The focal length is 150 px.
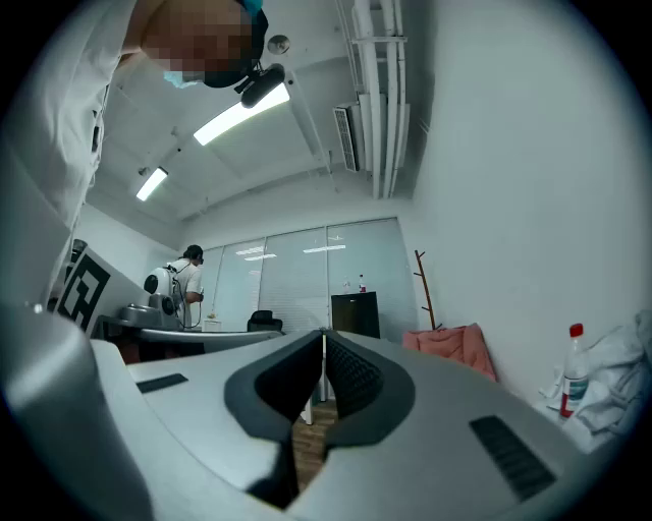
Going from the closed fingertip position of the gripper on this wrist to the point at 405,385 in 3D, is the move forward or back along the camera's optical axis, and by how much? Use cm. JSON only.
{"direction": "back", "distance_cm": 5.9}

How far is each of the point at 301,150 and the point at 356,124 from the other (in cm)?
115.4

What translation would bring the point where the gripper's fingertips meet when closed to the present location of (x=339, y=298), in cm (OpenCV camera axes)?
(11.9, 33.1, 124.8)

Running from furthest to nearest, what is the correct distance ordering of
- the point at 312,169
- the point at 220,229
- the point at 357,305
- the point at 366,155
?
1. the point at 220,229
2. the point at 312,169
3. the point at 366,155
4. the point at 357,305

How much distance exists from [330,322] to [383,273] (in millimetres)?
905

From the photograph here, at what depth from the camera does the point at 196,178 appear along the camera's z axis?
233.4 cm

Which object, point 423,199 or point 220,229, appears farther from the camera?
point 220,229

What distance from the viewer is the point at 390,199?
2.190 metres

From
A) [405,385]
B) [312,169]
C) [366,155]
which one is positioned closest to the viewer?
[405,385]

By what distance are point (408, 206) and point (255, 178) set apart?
8.673ft

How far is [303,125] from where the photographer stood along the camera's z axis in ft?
5.784

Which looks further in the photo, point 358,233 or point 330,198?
point 330,198

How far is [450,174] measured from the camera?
3.290 ft

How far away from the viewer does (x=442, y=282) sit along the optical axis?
56.88 inches

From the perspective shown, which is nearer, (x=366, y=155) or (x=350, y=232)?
(x=366, y=155)

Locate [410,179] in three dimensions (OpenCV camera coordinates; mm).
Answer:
(1246, -1159, 2007)

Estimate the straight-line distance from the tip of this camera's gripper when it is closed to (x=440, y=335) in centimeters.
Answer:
137.7

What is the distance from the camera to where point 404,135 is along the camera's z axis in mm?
1292

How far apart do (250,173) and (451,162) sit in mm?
3034

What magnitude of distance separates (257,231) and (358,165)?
6.552ft

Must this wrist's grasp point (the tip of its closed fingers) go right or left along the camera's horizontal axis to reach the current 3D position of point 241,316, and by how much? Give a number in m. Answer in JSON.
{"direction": "left", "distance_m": 1.330}

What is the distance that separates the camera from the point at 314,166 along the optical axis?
2313 millimetres

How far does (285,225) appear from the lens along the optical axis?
249.7 centimetres

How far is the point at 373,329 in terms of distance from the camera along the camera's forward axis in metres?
1.192

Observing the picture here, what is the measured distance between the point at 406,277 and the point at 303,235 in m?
1.603

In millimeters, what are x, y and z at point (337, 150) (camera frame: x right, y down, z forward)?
(165, -1689, 2146)

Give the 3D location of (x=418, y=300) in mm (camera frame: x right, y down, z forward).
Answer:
(1071, 525, 1618)
